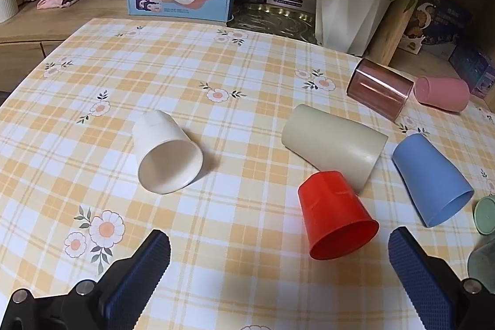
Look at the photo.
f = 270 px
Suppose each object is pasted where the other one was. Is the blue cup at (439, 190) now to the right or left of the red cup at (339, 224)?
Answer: left
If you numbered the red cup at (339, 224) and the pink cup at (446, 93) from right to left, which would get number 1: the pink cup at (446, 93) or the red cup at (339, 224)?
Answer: the pink cup
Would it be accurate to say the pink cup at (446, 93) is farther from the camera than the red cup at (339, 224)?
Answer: yes
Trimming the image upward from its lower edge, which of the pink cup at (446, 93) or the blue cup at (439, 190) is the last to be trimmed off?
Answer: the pink cup
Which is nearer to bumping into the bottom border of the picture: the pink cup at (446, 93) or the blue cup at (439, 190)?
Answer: the blue cup
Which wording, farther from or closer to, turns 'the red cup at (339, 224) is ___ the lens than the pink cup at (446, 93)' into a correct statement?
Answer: closer to
